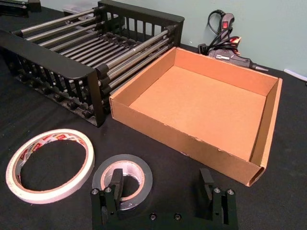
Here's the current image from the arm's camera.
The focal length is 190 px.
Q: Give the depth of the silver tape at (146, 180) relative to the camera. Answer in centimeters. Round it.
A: It's roughly 19cm from the lens.
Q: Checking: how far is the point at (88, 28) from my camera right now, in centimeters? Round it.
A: I'd say 42cm.
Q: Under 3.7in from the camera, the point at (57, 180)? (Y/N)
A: N
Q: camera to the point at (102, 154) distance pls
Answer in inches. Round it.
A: 9in.
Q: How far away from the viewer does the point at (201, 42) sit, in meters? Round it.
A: I'd estimate 0.46m.
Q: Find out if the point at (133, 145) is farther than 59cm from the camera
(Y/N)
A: N
